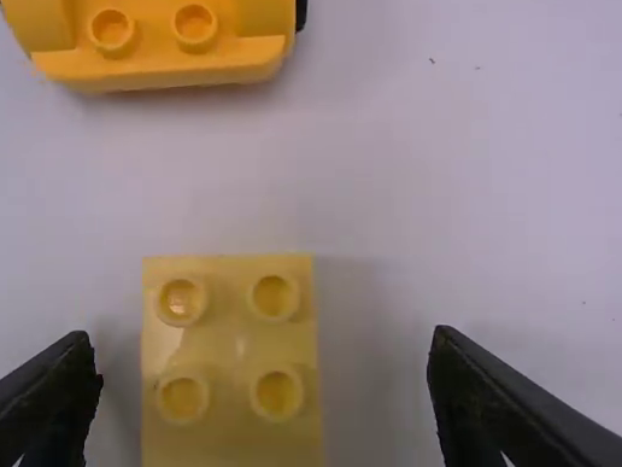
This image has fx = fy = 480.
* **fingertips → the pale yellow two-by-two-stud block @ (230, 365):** 1.2 cm.
